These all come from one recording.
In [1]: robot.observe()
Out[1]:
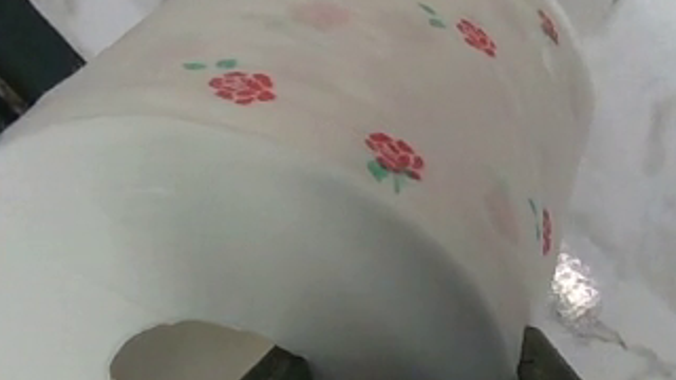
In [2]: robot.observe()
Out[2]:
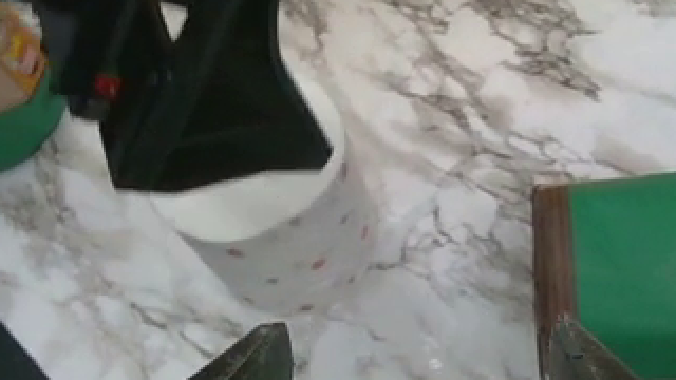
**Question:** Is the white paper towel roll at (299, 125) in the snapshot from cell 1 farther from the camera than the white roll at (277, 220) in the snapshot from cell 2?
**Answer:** No.

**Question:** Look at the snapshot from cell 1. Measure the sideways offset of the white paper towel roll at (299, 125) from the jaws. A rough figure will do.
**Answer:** 14 mm to the left.

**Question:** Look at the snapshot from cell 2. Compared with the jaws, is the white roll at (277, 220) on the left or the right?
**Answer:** Left.

